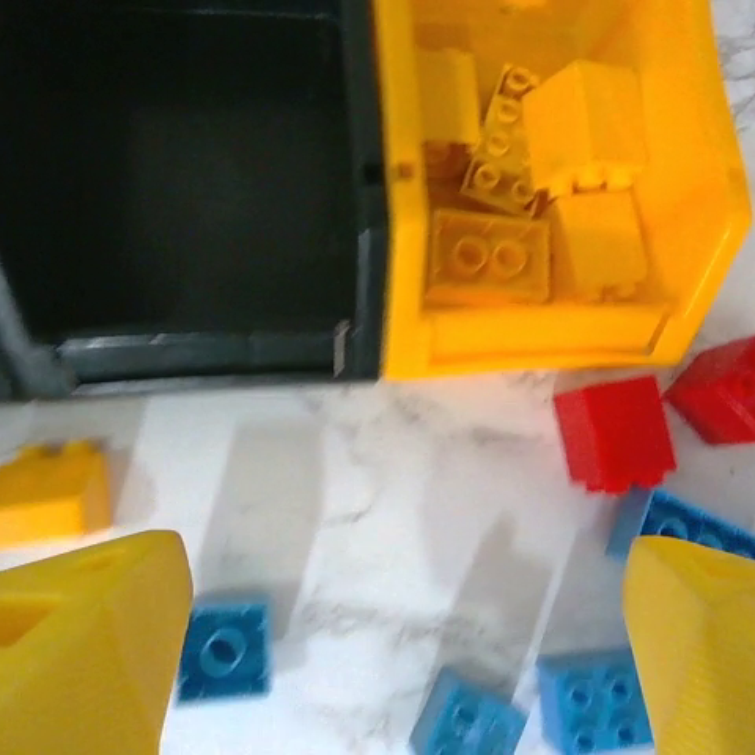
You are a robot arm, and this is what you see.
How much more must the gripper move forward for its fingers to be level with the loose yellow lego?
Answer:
around 3.4 inches
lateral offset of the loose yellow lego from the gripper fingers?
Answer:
4.8 inches left
